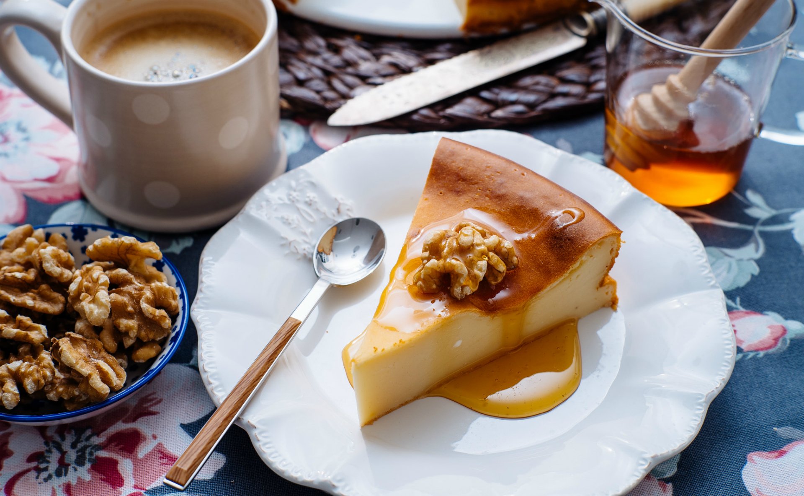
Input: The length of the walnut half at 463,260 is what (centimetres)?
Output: 3.9
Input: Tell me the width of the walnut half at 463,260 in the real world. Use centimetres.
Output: 2.7
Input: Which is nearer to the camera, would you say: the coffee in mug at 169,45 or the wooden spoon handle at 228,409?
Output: wooden spoon handle
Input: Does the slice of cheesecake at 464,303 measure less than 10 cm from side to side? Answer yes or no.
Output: Yes.
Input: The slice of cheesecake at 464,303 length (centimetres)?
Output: 11.7
